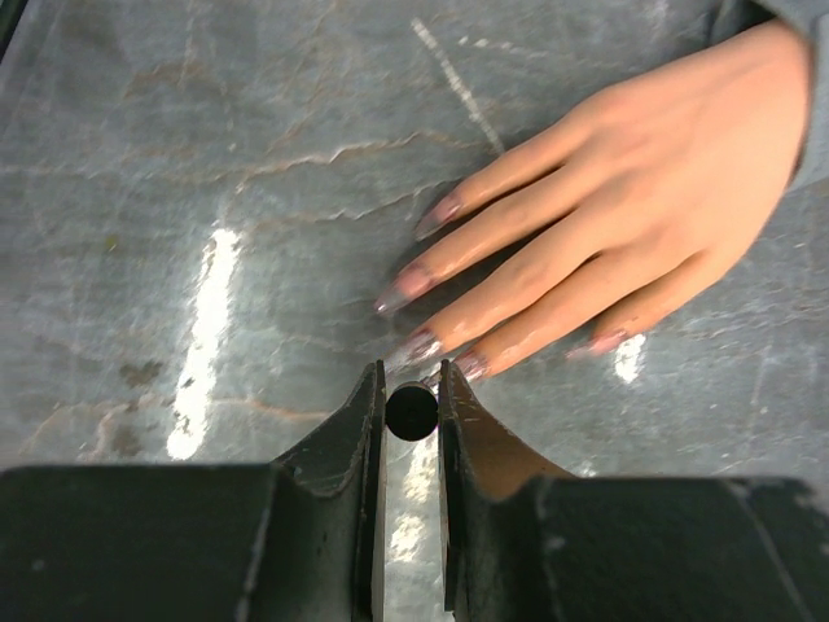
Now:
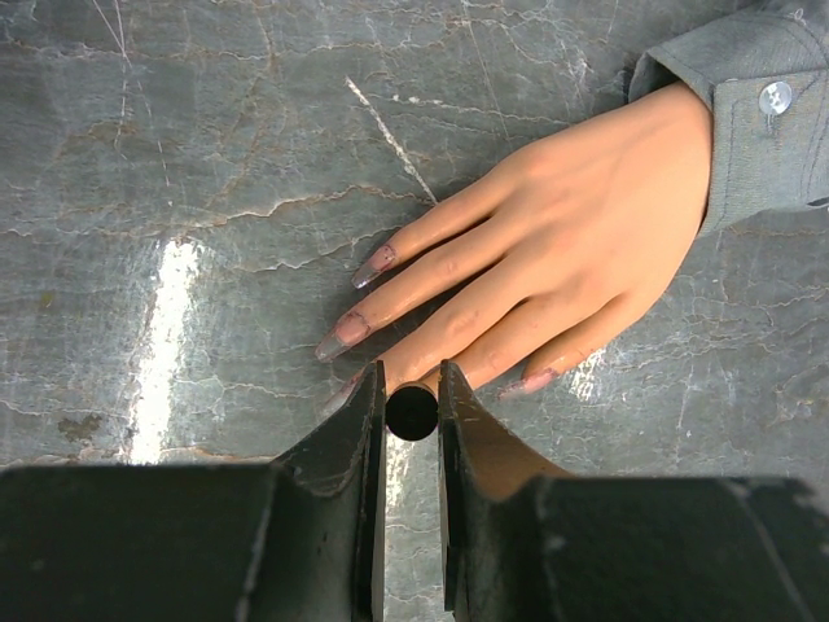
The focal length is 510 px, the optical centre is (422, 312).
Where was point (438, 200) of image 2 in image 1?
[505, 149]
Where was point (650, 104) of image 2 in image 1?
[740, 44]
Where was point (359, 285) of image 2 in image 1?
[421, 237]
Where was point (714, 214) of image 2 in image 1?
[809, 163]
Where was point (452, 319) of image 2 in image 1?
[521, 271]
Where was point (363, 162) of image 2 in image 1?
[428, 108]
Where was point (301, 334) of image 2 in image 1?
[359, 287]
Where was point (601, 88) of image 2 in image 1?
[681, 33]
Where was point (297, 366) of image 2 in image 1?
[355, 319]
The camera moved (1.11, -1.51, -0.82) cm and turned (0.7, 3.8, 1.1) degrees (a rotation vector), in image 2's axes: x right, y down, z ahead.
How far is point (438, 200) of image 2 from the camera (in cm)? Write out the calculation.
In image 1: (505, 149)
Lens distortion: small
Corrected for the turn = (505, 149) rotated by (-0.7, -3.8, -1.1) degrees = (467, 156)
Parallax in y = 156 - 200 = -44 px
Pixels from centre = 156 - 312 = -156 px
Depth = (focal length · move down - pixels from centre · move ahead) / parallax = (510 · (-1.51) - (-156) · (-0.82)) / (-44) = (-770.1 - 127.92) / (-44) = -898.02 / (-44) = 20.4 cm
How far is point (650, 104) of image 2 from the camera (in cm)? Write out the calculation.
In image 1: (740, 44)
Lens distortion: small
Corrected for the turn = (740, 44) rotated by (-0.7, -3.8, -1.1) degrees = (688, 56)
Parallax in y = 56 - 104 = -48 px
Pixels from centre = 56 - 312 = -256 px
Depth = (focal length · move down - pixels from centre · move ahead) / parallax = (510 · (-1.51) - (-256) · (-0.82)) / (-48) = (-770.1 - 209.92) / (-48) = -980.02 / (-48) = 20.4 cm
